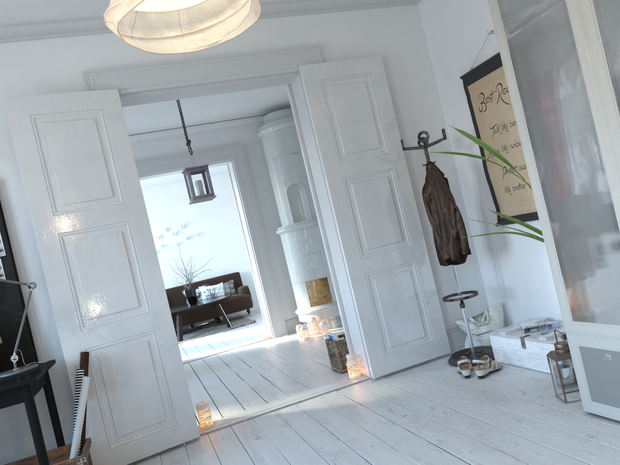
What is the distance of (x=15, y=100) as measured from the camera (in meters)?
3.22

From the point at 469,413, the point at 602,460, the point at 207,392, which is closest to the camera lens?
the point at 602,460

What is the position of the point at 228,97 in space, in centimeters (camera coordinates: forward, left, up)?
(583, 88, 157)

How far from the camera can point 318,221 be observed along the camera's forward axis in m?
4.23

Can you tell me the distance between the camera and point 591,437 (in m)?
2.30

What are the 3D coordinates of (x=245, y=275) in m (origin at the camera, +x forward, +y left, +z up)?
(10.81, 1.30, -0.67)

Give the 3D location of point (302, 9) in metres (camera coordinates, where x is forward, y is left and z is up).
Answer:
(3.95, 0.06, 1.71)

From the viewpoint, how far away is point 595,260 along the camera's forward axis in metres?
4.72

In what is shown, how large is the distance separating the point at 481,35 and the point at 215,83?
1.87 metres

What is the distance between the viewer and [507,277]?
4.02 metres

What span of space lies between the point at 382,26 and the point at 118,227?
252 centimetres

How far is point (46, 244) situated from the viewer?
321 cm

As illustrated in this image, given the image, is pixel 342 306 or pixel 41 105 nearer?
pixel 41 105

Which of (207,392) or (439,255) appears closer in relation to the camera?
(439,255)

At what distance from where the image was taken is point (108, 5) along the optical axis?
3.36 metres

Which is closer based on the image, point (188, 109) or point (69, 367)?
point (69, 367)

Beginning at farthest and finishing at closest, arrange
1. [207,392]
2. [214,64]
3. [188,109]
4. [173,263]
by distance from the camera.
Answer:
1. [173,263]
2. [188,109]
3. [207,392]
4. [214,64]

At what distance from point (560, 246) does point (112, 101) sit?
3.89m

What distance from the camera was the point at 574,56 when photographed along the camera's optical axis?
188 inches

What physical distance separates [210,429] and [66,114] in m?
2.25

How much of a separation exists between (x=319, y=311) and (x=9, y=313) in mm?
3745

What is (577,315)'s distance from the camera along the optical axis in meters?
4.80

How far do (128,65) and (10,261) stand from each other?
4.83 feet
